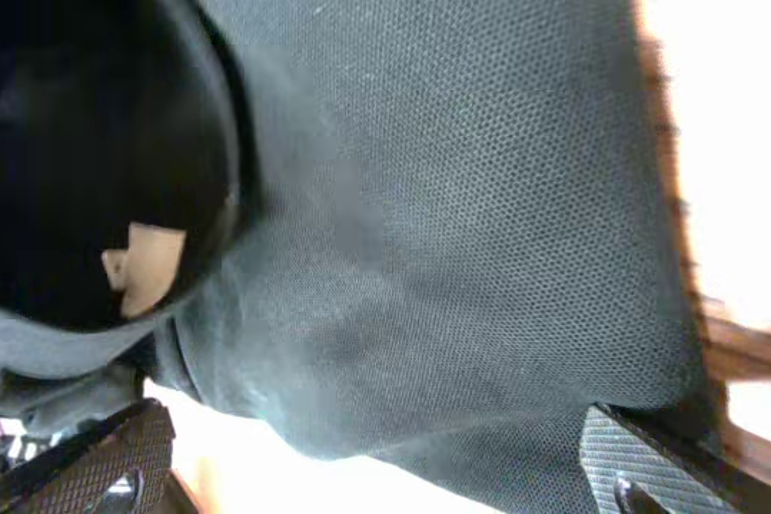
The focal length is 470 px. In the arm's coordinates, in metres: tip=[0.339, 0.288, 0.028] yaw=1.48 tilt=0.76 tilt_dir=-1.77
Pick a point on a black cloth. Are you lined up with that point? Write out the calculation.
Black cloth: pixel (436, 299)
Spot straight below the gripper: (456, 368)
Offset right in the image ~ -0.007 m
Offset up in the image ~ 0.017 m
Image right, in the arm's axes = (cos(yaw), sin(yaw)) = (cos(1.48), sin(1.48)) = (0.091, 0.996)
Image up, in the arm's axes = (-sin(yaw), cos(yaw)) = (-0.996, 0.091)
Move = offset right * image right + offset up * image up = -0.007 * (0.091, 0.996) + 0.017 * (-0.996, 0.091) = (-0.018, -0.005) m
Target = tip + move = (0.339, 0.288) + (-0.018, -0.005) = (0.321, 0.283) m
Distance to move = sqrt((-0.018)**2 + (-0.005)**2) = 0.019 m
Lined up (within 0.02 m)? 0.019 < 0.02, so yes
